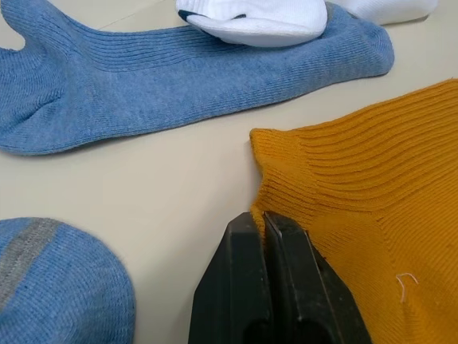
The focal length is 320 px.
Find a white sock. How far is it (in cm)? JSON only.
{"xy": [257, 23], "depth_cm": 14.5}
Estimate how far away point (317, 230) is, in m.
0.101
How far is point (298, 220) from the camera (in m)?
0.103
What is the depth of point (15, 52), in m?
0.152
